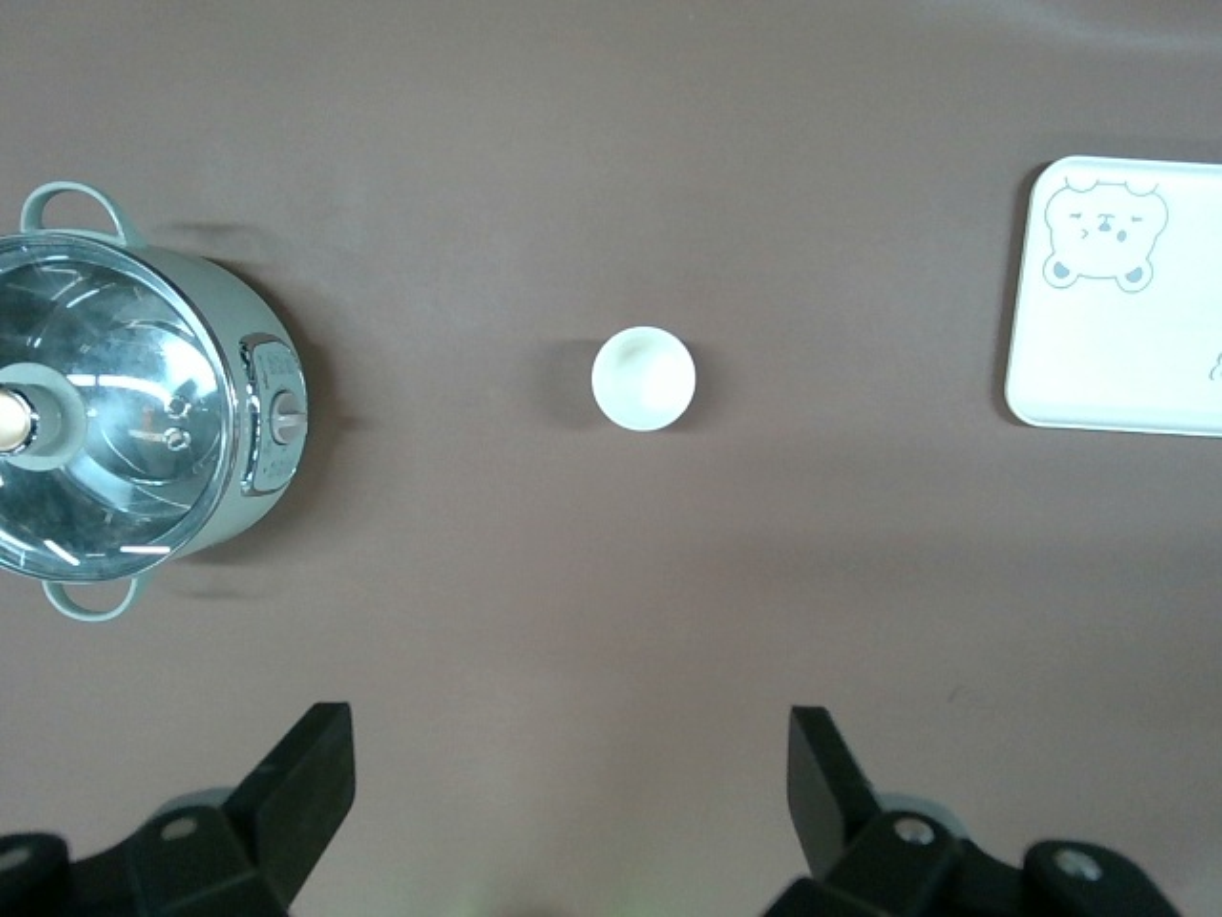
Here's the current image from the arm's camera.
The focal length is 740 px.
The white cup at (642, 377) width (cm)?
The white cup at (642, 377): about 8.0 centimetres.
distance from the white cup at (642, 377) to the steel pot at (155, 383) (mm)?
roughly 381 millimetres
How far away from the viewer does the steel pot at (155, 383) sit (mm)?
It's roughly 572 millimetres from the lens.
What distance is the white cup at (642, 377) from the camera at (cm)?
I'd say 59.8 centimetres.
